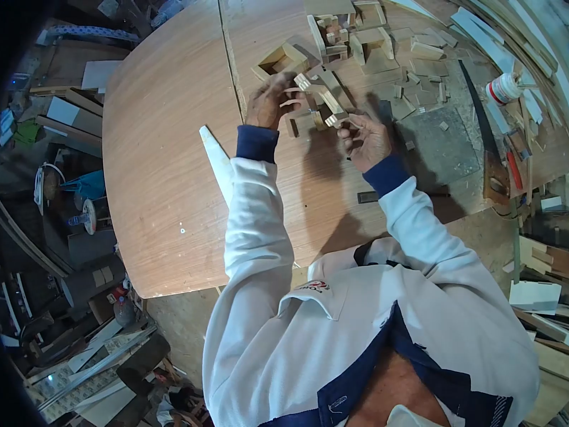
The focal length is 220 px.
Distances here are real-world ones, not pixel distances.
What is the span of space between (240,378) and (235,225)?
22.5cm

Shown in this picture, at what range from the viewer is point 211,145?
0.59 m

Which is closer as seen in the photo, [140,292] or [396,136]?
[396,136]

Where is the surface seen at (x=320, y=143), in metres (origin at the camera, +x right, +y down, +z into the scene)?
(0.088, -0.175, 0.525)

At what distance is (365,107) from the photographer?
1.565 feet

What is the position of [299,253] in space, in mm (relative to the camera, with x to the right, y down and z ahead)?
(38, 105, 567)

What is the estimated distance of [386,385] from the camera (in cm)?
12.4

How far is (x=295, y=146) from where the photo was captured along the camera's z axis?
1.783 feet

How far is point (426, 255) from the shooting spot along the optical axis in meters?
0.29

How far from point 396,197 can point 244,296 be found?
10.71 inches

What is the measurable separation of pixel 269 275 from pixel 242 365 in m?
0.16

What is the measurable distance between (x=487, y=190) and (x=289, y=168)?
0.55 metres

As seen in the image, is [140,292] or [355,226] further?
[140,292]

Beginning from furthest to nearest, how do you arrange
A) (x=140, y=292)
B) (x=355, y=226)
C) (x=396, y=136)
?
(x=140, y=292) → (x=355, y=226) → (x=396, y=136)

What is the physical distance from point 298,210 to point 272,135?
0.818 ft

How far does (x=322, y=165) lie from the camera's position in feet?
1.73

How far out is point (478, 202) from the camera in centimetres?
42.1

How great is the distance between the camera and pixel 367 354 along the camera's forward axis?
0.14m

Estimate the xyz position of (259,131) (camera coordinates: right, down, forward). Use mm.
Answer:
(-42, -128, 327)

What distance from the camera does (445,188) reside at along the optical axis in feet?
1.42

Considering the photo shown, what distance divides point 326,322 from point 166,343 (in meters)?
2.52

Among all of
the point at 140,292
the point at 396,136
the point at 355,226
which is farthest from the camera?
the point at 140,292

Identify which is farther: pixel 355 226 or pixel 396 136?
pixel 355 226
